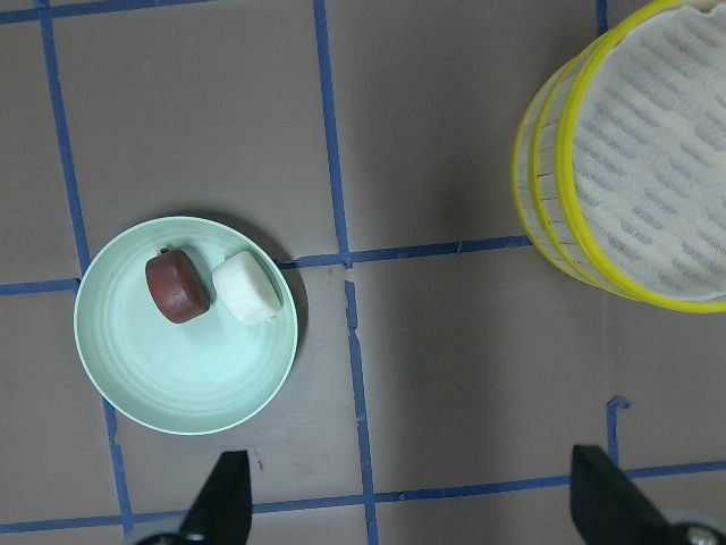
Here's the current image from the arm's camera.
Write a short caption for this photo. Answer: Gripper above a taped grid tabletop
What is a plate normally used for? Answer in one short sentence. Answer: It is normally used for holding or serving food.
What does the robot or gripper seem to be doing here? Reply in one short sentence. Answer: It seems to be moving small food-like items between a dish and a round container.
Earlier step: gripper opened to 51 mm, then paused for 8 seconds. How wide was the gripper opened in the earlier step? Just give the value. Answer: 51 mm
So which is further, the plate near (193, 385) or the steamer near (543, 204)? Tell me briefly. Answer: The plate is the more distant one.
